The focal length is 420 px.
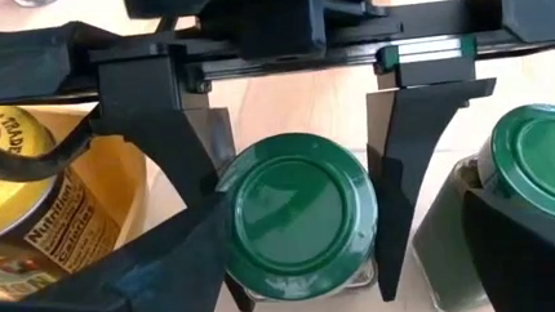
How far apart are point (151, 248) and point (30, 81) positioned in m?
0.079

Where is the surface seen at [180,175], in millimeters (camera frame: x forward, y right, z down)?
(142, -32, 7)

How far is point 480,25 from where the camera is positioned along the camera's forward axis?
119 millimetres

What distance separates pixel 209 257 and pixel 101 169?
118mm

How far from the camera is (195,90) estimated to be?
144 millimetres

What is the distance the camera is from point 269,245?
0.117 metres

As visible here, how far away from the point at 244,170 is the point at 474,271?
0.106 metres

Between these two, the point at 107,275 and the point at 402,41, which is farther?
the point at 402,41

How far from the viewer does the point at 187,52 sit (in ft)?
0.430

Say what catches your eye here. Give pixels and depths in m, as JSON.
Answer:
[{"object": "green-lidded spice jar", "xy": [298, 212], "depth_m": 0.120}, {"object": "lid", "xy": [239, 232], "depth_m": 0.118}]

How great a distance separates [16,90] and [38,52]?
0.013m

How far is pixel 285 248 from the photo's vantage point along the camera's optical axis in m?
0.117

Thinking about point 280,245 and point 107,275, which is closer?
point 107,275

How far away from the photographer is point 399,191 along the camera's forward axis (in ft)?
0.444

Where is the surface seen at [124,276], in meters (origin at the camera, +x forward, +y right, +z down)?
(0.065, -0.023, 0.018)

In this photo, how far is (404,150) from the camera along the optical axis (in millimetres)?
130

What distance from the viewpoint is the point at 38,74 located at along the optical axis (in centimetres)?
12.4

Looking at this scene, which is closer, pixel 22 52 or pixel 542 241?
pixel 542 241
